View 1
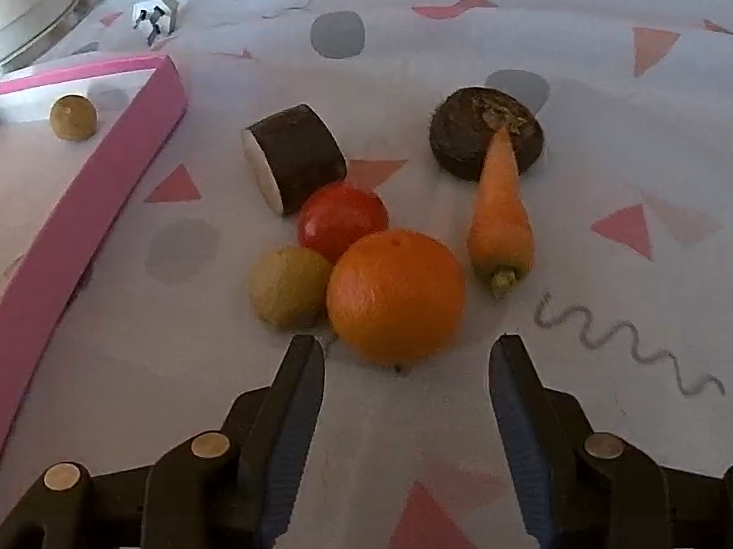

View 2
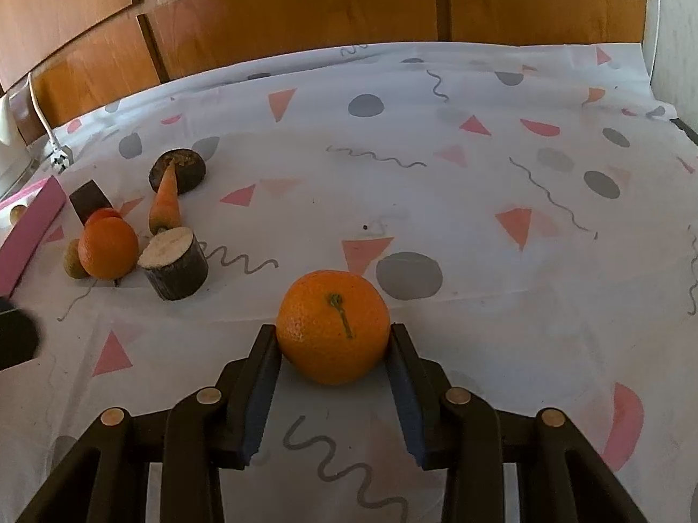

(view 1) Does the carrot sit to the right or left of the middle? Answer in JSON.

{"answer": "right"}

